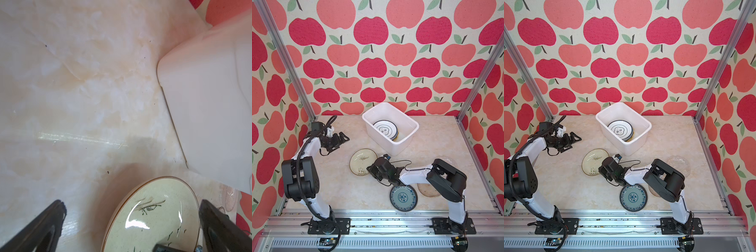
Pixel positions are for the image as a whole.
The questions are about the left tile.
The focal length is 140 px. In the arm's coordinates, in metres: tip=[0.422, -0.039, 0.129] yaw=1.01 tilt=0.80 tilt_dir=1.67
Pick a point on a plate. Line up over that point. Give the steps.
Plate: at (153, 218)
Where the gripper would land: (73, 166)
Error right in the image ≈ 0.119 m
Error up in the image ≈ -0.097 m
Image right, in the arm's axes = (cos(yaw), sin(yaw)) = (cos(1.01), sin(1.01)) = (0.532, 0.847)
Image up, in the arm's axes = (-sin(yaw), cos(yaw)) = (-0.847, 0.532)
Move = error right × image right + error up × image up = 0.119 × (0.532, 0.847) + (-0.097) × (-0.847, 0.532) = (0.145, 0.049) m
Target = tip + move = (0.422, -0.039) + (0.145, 0.049) = (0.567, 0.010) m
Length of the move = √(0.145² + 0.049²) = 0.153 m
Lined up already (within 0.02 m)? 0.153 ≥ 0.02, so no
